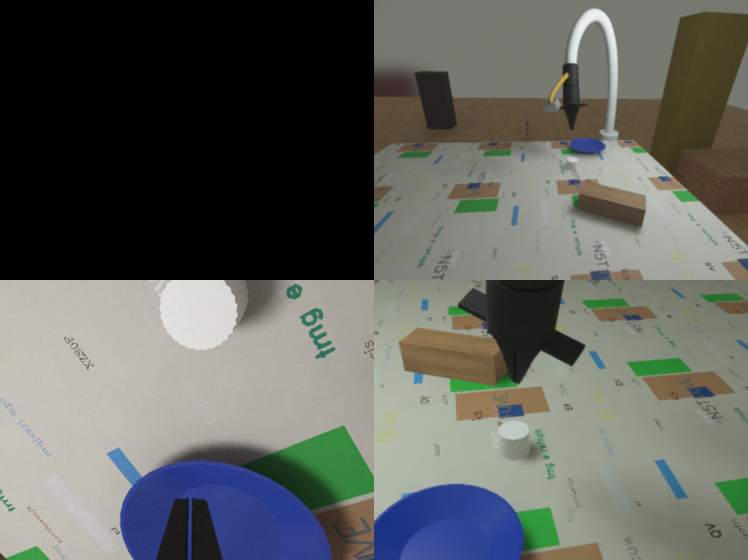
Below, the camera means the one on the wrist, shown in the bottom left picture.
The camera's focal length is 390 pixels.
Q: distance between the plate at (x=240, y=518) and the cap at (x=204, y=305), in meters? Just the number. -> 0.157
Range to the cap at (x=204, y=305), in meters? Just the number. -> 0.181
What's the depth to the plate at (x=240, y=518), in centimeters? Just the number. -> 27.4
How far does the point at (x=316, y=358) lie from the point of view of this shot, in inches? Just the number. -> 8.2
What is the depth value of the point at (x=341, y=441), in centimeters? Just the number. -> 22.9
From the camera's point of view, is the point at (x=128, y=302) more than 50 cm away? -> no
